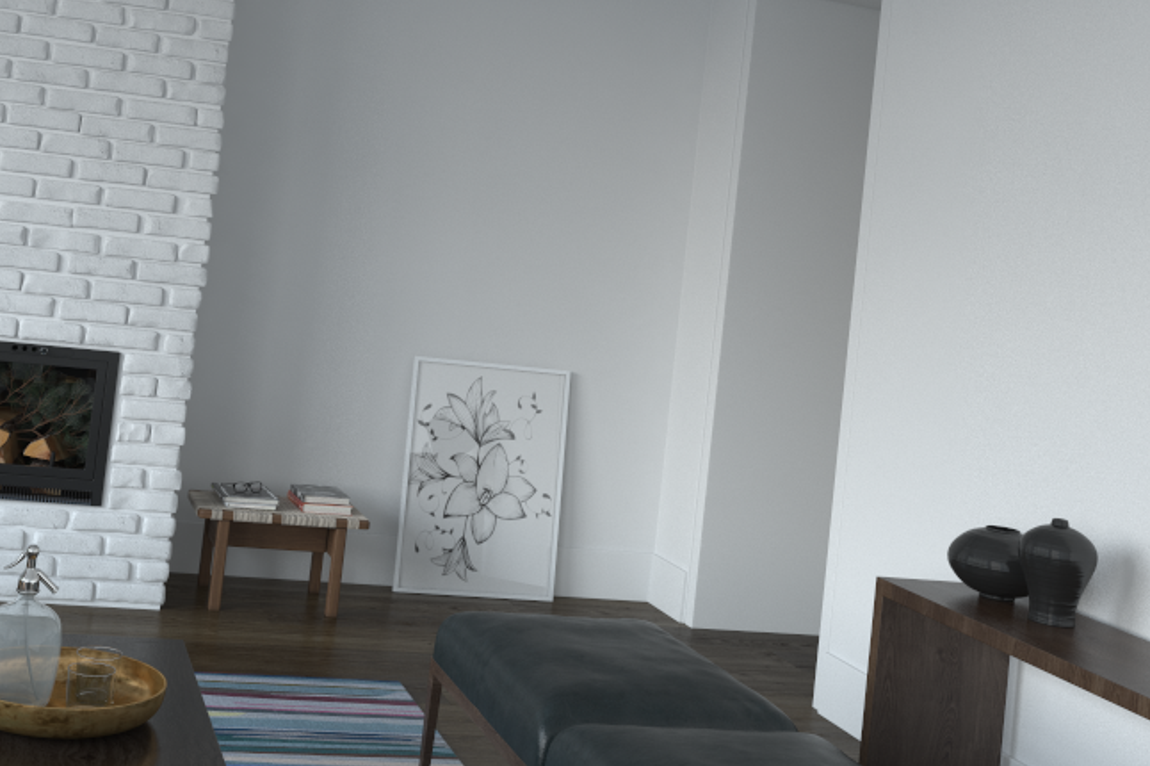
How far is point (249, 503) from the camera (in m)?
5.59
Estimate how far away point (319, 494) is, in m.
5.67
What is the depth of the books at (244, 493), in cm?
559.5
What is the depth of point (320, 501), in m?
5.66
